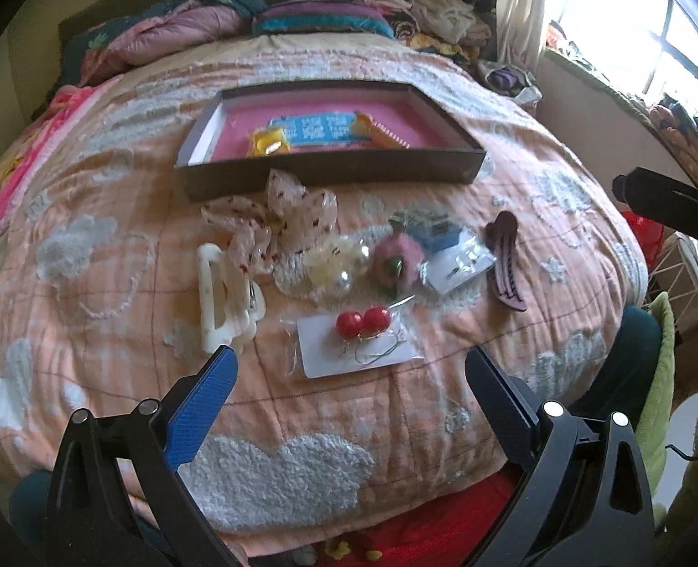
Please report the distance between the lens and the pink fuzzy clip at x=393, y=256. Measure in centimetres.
Around 18.4cm

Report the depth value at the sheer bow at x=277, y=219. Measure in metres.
Around 0.190m

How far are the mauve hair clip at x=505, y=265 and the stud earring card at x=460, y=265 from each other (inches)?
Around 2.0in

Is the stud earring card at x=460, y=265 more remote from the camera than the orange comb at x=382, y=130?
Nope

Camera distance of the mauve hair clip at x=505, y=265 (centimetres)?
Around 21.6cm

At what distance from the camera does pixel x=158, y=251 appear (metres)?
Around 0.190m

